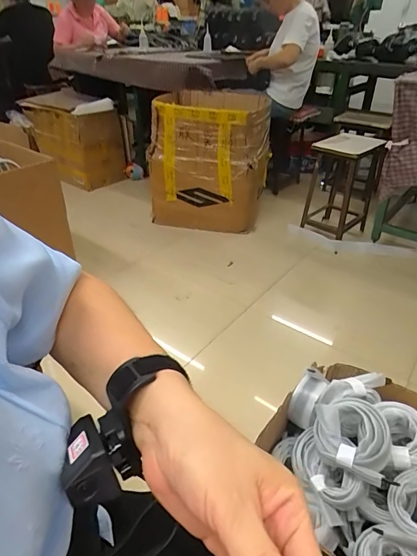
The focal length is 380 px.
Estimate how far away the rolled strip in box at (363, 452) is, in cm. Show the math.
Edges: (357, 399), (357, 477)
Physical size ≈ 13.1 cm
Size in the image = 477 - 399 = 78 px
Depth = focal length * physical size / size in the image = 380 * 13.1 / 78 = 63.8 cm
